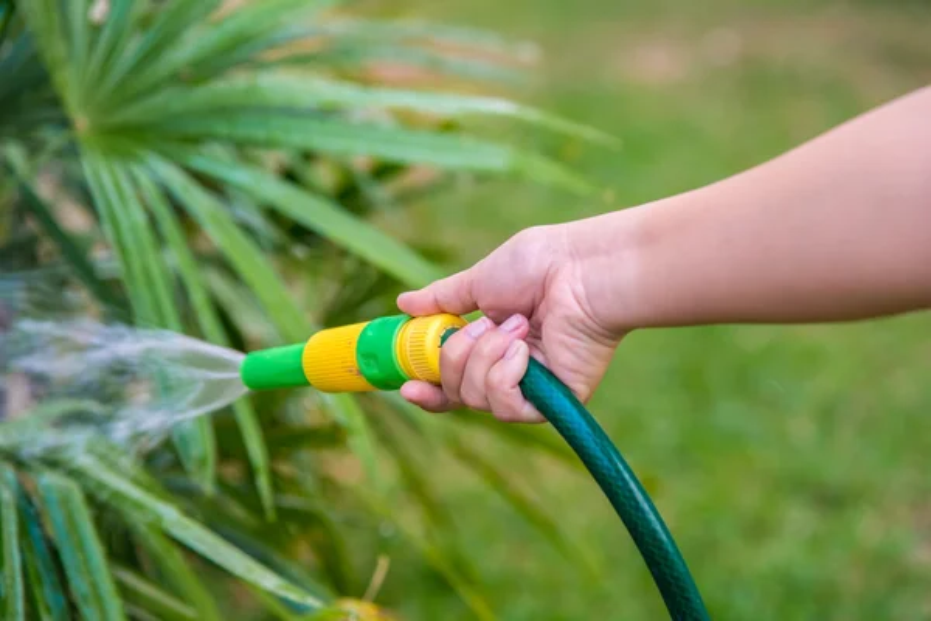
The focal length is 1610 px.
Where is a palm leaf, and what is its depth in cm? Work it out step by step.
Location: (323, 101)
Opposite edges: (104, 120), (607, 138)
Apparent size = sqrt((607 - 104)**2 + (138 - 120)**2) = 503 px
Real size ~ 33.4 cm
Depth = focal length * real size / apparent size = 1610 * 33.4 / 503 = 106.9 cm
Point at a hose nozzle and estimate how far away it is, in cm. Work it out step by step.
Location: (356, 356)
Opposite edges: (241, 374), (464, 325)
Apparent size = sqrt((464 - 241)**2 + (374 - 325)**2) = 228 px
Real size ~ 11.4 cm
Depth = focal length * real size / apparent size = 1610 * 11.4 / 228 = 80.5 cm
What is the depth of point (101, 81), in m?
1.099
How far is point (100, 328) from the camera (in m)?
1.129
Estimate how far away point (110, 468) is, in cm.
94.7
